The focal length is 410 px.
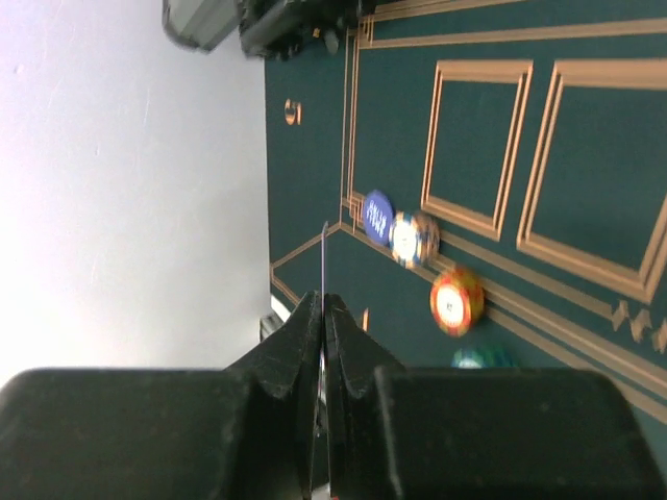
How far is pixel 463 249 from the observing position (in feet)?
0.990

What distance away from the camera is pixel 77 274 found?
57.3 centimetres

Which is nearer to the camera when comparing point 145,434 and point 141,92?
point 145,434

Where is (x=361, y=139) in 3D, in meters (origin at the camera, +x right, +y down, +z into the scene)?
(0.028, -0.104, 0.389)

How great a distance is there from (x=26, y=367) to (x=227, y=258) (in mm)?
323

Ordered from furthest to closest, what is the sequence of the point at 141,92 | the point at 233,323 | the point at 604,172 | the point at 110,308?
the point at 233,323 > the point at 110,308 > the point at 141,92 > the point at 604,172

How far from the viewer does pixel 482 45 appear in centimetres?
25.7

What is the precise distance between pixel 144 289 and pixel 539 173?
576mm

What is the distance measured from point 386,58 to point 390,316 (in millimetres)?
232

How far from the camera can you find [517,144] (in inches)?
9.79

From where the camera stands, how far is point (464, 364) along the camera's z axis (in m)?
0.281

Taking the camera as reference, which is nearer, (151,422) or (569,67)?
(151,422)

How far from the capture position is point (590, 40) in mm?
203

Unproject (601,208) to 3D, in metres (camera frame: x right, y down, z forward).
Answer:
(0.142, -0.021, 0.213)

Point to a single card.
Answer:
(323,273)

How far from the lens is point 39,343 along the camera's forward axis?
0.580 metres

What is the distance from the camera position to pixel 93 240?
1.860 ft

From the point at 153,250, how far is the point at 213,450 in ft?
2.095
